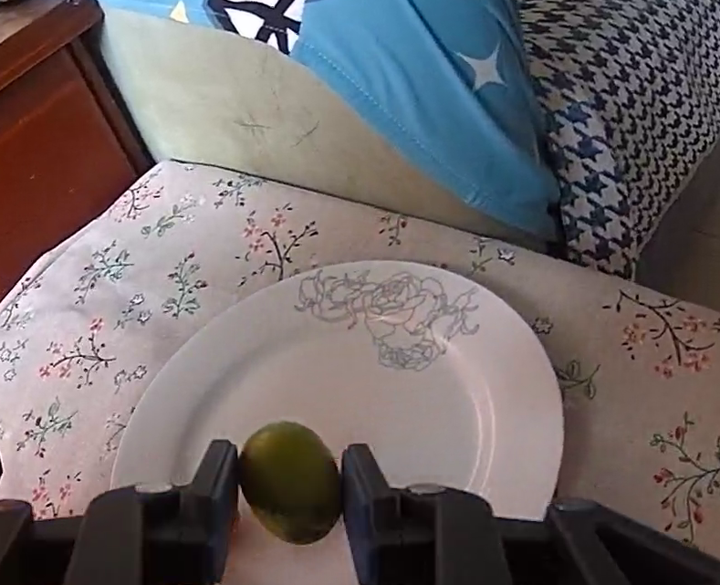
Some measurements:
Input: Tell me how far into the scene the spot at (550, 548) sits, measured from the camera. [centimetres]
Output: 8.7 cm
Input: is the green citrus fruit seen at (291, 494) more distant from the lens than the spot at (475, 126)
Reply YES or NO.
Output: NO
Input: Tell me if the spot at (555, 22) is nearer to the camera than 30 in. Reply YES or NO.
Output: YES
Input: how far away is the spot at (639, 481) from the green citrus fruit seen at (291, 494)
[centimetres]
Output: 16.7 cm
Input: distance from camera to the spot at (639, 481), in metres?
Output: 0.242 m
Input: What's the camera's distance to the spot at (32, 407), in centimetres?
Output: 37.5 cm
